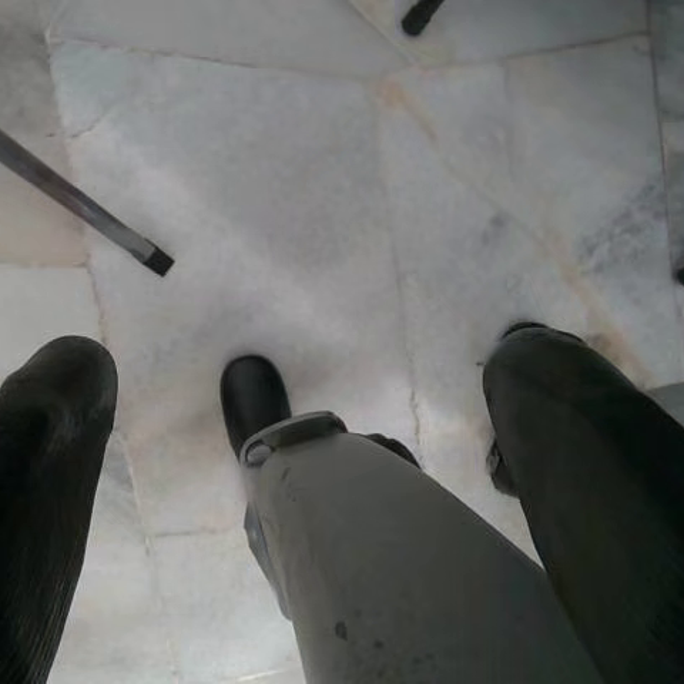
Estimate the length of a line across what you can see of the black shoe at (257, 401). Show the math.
Physical size ≈ 6.5 cm
Opposite edges: (224, 410), (287, 395)
Size in pixels = sqrt((287 - 224)^2 + (410 - 395)^2) = 65 px
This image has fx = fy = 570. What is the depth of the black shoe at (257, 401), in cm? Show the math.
Distance = focal length * physical size / size in pixels = 570 * 6.5 / 65 = 57.0 cm
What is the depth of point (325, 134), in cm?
57.7
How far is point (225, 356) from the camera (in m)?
0.593
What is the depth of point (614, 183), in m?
0.603
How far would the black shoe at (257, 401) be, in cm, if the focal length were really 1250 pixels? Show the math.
Distance = focal length * physical size / size in pixels = 1250 * 6.5 / 65 = 125.0 cm
